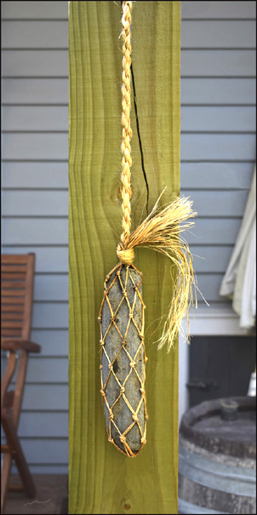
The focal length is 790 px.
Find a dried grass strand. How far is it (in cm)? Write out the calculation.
Pixel: (178, 254)
Edges: (161, 194), (169, 349)
Size in pixels = √((169 - 161)² + (349 - 194)²) = 155 px
Real size ≈ 18.0 cm
Depth = focal length · real size / size in pixels = 790 · 18.0 / 155 = 91.7 cm
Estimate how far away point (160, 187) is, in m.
0.936
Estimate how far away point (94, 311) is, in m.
0.940
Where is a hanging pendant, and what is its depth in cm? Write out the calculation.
Pixel: (124, 358)
Edges: (121, 263), (128, 455)
Size in pixels = √((128 - 121)² + (455 - 263)²) = 192 px
Real size ≈ 21.4 cm
Depth = focal length · real size / size in pixels = 790 · 21.4 / 192 = 88.1 cm
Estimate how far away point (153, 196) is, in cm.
93.6
